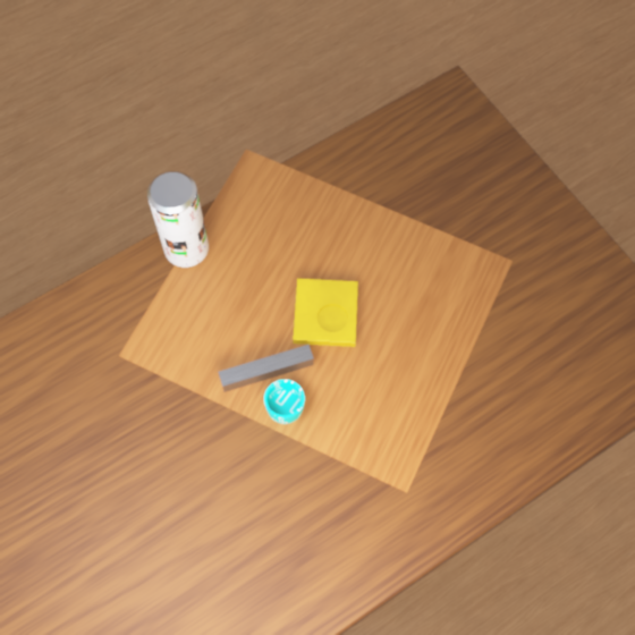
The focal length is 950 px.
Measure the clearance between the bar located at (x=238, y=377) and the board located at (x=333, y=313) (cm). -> about 0.8 centimetres
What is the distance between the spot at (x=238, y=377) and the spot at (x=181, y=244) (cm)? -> about 16.4 centimetres
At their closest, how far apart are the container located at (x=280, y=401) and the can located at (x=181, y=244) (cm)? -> about 18.3 centimetres
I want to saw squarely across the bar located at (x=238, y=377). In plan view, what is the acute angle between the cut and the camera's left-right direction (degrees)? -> about 71 degrees
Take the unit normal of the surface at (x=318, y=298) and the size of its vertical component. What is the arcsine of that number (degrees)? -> about 90 degrees
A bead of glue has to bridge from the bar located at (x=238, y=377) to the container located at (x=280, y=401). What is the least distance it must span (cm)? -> about 1.5 centimetres
